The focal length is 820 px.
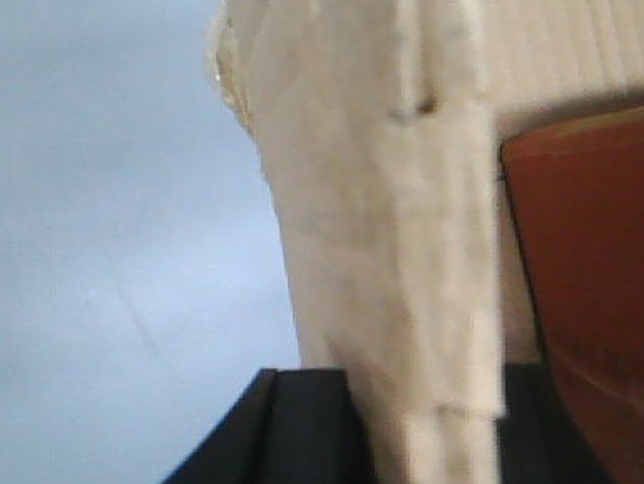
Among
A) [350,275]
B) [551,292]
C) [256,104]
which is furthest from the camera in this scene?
[551,292]

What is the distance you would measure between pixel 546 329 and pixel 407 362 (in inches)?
6.64

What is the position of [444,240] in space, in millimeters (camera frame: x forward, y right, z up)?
(74, 11, 0)

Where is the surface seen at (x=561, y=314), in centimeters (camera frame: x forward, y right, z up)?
(22.8, 6.6, -2.0)

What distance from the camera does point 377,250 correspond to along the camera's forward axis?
90mm

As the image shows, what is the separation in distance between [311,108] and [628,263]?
0.11m

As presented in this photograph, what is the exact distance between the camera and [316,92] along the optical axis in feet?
0.34

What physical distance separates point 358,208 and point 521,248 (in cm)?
15.8

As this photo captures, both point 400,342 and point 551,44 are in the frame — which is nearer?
point 400,342

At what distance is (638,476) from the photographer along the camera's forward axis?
0.21m

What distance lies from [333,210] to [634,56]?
0.573ft

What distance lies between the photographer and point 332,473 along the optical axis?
0.281ft

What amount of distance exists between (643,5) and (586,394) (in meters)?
0.12

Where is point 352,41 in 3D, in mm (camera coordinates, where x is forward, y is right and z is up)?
(84, 3, 21)

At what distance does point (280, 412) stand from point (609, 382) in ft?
0.44

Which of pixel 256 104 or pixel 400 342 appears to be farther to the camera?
pixel 256 104

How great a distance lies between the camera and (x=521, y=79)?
0.25 meters

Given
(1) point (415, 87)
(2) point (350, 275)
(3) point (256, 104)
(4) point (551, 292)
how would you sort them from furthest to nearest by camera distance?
(4) point (551, 292)
(3) point (256, 104)
(2) point (350, 275)
(1) point (415, 87)

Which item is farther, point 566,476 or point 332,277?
point 332,277

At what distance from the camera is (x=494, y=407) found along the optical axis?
0.241 feet

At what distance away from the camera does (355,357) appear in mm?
102

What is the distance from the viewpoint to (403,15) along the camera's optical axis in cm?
6.9

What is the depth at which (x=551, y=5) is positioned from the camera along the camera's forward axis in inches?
9.71
